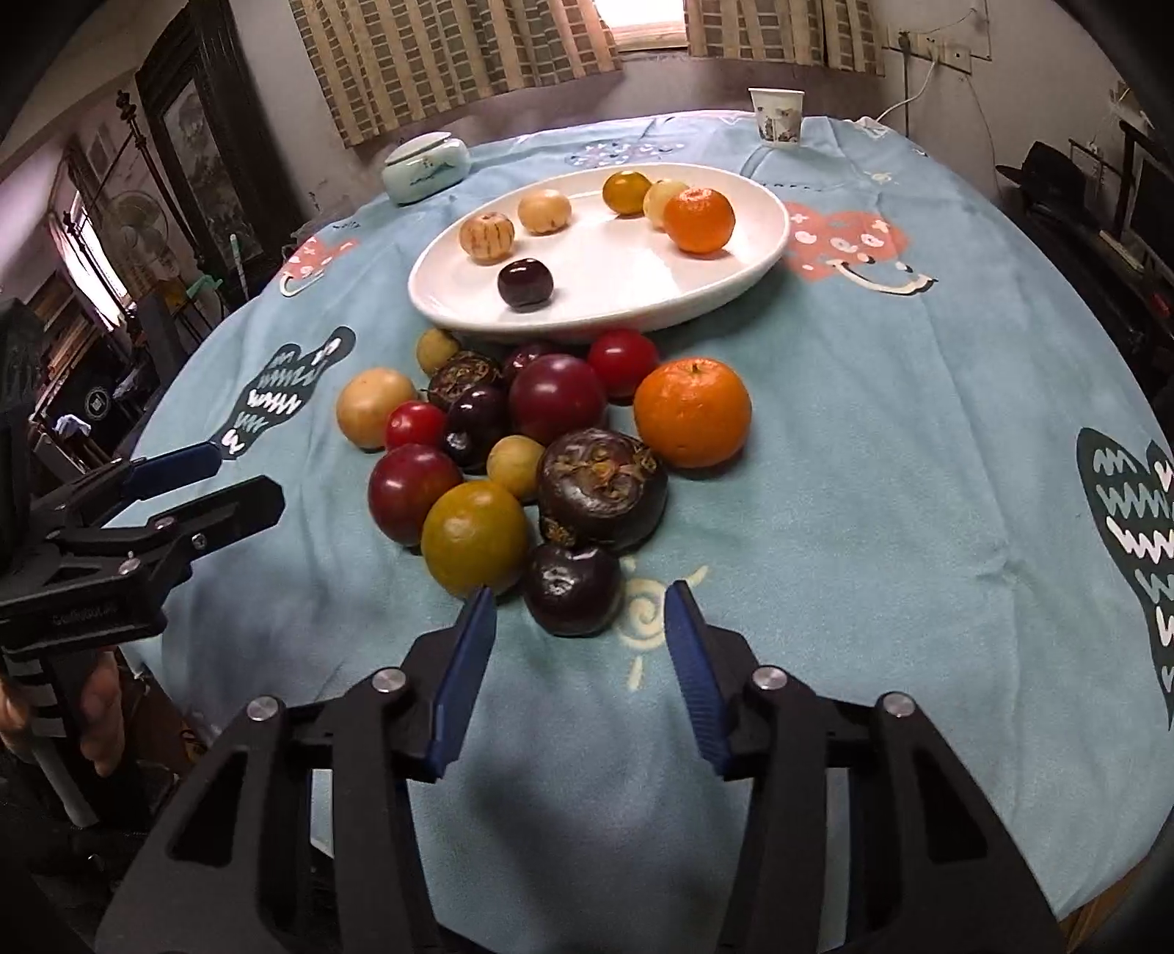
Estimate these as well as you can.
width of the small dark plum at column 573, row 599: 3 centimetres
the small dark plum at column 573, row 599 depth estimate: 13 centimetres
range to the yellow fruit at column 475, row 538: 14 centimetres
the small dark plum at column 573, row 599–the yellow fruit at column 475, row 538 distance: 4 centimetres
